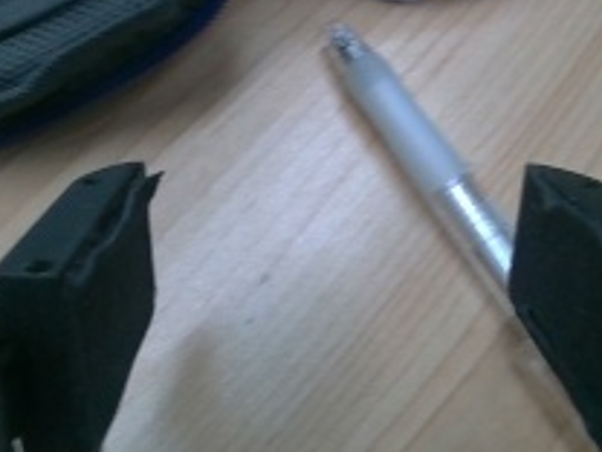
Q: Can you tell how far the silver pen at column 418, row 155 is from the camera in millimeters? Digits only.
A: 142
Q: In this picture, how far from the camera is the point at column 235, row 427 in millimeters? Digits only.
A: 125
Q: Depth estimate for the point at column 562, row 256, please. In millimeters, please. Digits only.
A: 90
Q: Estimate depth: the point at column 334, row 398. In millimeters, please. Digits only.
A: 128
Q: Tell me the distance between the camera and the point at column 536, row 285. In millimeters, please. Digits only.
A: 97
